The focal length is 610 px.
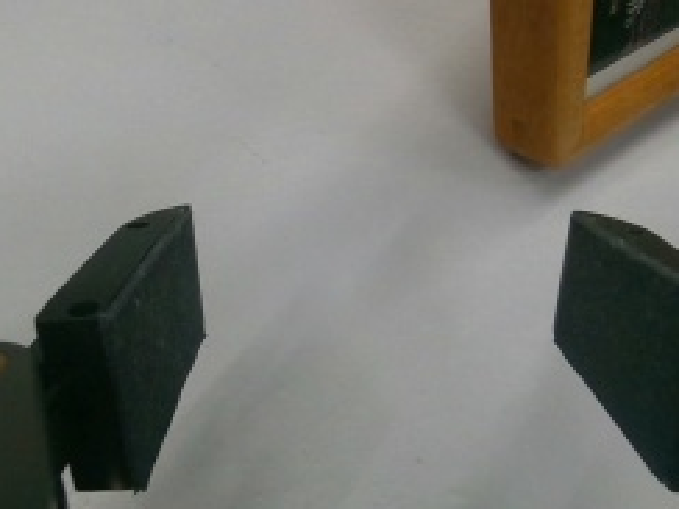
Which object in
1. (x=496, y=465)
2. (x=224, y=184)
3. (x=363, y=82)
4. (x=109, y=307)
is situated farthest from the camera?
(x=363, y=82)

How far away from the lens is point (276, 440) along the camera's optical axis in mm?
124

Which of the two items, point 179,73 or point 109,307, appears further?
point 179,73

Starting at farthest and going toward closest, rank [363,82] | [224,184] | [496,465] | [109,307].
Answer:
1. [363,82]
2. [224,184]
3. [496,465]
4. [109,307]

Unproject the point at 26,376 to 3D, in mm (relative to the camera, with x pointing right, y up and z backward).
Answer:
(-35, -14, -67)

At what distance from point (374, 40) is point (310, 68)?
24 millimetres

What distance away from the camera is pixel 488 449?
5.02 inches

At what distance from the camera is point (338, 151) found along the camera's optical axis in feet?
0.540

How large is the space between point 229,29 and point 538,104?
0.095 metres

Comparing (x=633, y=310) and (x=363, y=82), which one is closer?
(x=633, y=310)

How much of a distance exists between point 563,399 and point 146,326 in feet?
0.315

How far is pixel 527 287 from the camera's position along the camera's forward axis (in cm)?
14.8

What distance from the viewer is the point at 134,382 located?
0.251ft

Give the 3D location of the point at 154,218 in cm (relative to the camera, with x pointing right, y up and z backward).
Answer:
(-3.0, 0.6, -9.7)

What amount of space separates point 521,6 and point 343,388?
94 millimetres

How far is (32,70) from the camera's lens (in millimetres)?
169

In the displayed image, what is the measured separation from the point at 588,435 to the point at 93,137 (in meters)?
0.141

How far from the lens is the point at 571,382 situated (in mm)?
137

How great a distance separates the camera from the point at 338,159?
163mm

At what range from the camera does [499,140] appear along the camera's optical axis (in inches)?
6.53

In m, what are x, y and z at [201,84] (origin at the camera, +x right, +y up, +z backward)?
(-0.039, 0.048, -0.172)

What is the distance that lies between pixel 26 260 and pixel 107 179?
2.8 cm

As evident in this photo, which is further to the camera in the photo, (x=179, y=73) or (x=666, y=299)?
(x=179, y=73)
